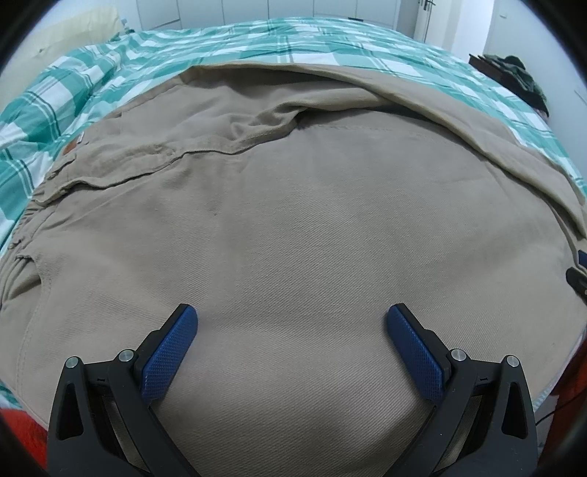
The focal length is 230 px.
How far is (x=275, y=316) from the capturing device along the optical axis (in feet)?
0.299

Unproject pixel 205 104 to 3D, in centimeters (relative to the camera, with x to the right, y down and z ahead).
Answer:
(-9.6, -15.4, 20.7)

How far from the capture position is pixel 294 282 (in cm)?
9.8

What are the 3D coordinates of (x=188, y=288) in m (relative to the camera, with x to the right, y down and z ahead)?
(-0.050, 0.023, 0.101)

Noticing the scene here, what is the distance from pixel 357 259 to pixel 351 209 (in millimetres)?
31

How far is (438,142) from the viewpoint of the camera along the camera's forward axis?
0.158 m

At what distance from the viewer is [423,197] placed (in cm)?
12.3

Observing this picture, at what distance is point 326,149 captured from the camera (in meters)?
0.148

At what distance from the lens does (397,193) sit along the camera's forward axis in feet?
0.410

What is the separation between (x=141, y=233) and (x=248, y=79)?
21.8 cm

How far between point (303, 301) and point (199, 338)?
0.050 metres

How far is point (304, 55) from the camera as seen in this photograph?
30.1 centimetres

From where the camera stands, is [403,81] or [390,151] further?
[403,81]

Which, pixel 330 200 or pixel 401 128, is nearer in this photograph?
pixel 330 200

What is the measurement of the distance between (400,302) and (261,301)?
62 mm

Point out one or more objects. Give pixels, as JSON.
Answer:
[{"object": "waistband", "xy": [55, 184]}]

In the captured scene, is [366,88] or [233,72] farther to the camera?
[233,72]

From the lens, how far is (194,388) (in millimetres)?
70
